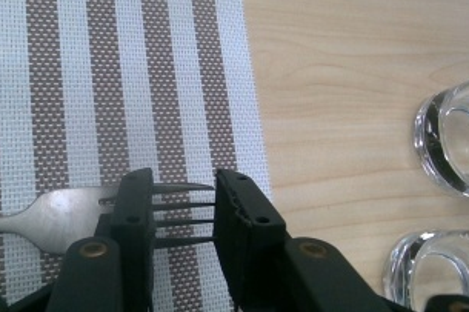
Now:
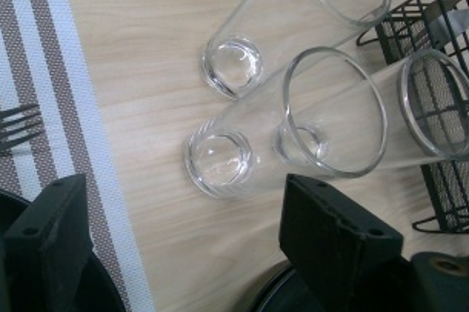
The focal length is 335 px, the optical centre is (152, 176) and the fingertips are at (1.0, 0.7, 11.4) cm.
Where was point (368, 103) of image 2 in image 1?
out of view
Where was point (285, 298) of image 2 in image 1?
out of view
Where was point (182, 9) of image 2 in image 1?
[391, 48]
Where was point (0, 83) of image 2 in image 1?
[135, 135]
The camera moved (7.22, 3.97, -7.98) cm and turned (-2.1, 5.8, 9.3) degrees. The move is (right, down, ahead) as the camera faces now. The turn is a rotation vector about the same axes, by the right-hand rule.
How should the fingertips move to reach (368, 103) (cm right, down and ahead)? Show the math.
In image 1: out of view, so can't triangulate
Depth ≈ 16.6 cm
Right of the camera = (x − centre x) × depth ÷ focal length = (368 − 152) × 16.6 ÷ 335 = 10.7 cm
Down from the camera = (y − centre y) × depth ÷ focal length = (103 − 176) × 16.6 ÷ 335 = -3.6 cm
Offset = (right, down, depth) − fingertips = (10.7, -3.6, 16.6) − (1.0, 0.7, 11.4) = (9.7, -4.3, 5.2) cm
Between the fingers? no
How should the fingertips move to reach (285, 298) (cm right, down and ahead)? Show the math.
In image 1: out of view, so can't triangulate
Depth ≈ 22.0 cm
Right of the camera = (x − centre x) × depth ÷ focal length = (285 − 152) × 22.0 ÷ 335 = 8.7 cm
Down from the camera = (y − centre y) × depth ÷ focal length = (298 − 176) × 22.0 ÷ 335 = 8.0 cm
Offset = (right, down, depth) − fingertips = (8.7, 8.0, 22.0) − (1.0, 0.7, 11.4) = (7.7, 7.3, 10.6) cm
Between the fingers? no
